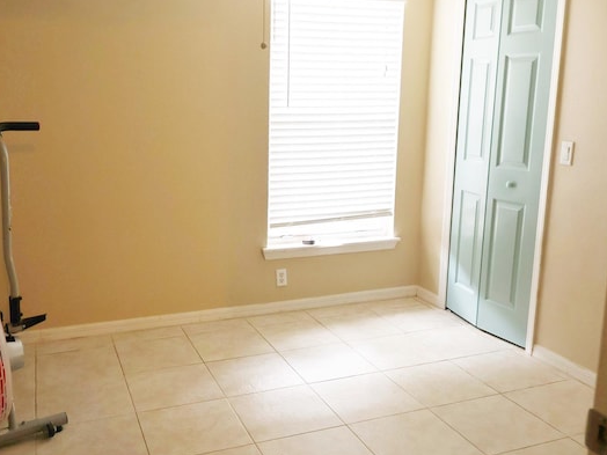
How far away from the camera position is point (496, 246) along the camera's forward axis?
3.58m

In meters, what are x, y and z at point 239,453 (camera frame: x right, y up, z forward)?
(-0.26, -0.93, 2.38)

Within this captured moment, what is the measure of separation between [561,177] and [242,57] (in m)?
1.96

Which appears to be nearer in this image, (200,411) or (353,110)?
(200,411)

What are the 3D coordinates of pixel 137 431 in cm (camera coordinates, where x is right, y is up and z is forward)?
(-73, -89, 251)

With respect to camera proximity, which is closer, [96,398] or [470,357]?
[96,398]

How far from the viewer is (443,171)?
13.2 ft

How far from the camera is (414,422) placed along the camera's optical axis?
2.65m

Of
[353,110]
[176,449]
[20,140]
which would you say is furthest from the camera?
[353,110]

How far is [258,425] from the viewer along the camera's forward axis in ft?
8.48

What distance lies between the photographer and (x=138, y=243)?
3.53 meters

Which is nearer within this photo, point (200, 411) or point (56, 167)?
point (200, 411)

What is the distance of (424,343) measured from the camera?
3550 millimetres

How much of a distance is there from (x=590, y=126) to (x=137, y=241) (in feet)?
8.49

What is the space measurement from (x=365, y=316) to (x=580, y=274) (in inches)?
55.7

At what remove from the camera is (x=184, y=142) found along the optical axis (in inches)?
139

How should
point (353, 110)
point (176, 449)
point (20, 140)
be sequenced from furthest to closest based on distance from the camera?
point (353, 110) > point (20, 140) > point (176, 449)

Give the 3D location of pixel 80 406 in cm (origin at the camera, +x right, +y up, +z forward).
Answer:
(-105, -85, 269)

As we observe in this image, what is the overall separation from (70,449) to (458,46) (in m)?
3.21

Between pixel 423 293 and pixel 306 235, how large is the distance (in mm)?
1026

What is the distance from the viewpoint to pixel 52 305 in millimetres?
3384

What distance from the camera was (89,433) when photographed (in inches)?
97.8

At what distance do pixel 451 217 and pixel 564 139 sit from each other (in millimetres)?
1055
